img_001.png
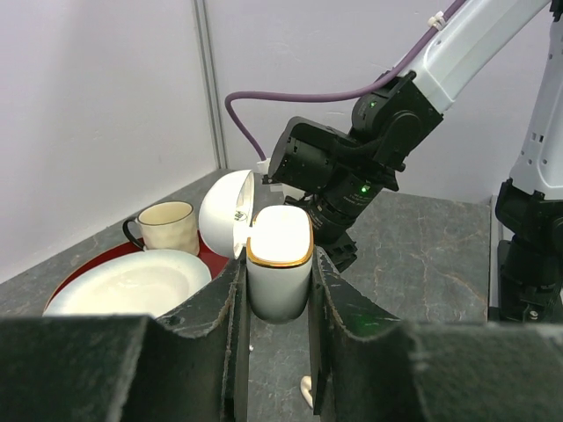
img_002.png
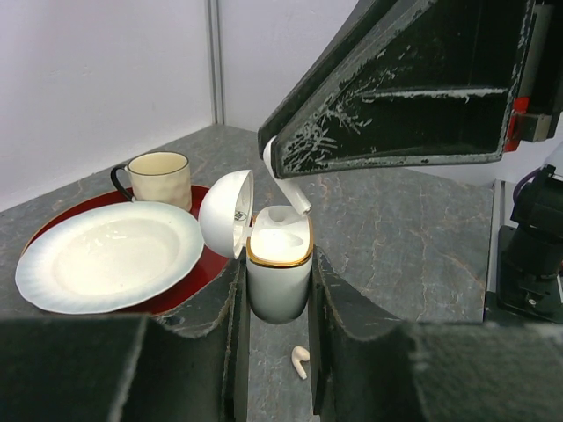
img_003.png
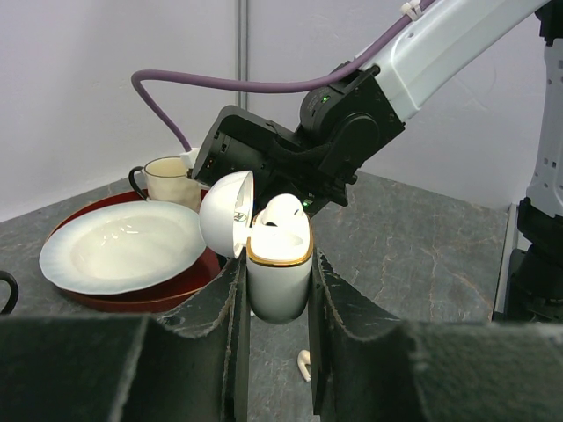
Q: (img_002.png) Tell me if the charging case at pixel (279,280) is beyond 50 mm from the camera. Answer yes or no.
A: Yes
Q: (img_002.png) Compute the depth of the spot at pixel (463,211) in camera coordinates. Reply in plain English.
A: The distance from the camera to the spot at pixel (463,211) comes out to 616 mm.
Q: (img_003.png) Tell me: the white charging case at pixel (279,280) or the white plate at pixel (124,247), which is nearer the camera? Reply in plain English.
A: Depth-wise, of the white charging case at pixel (279,280) and the white plate at pixel (124,247), the nearer is the white charging case.
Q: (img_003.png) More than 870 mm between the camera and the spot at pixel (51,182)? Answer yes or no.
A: No
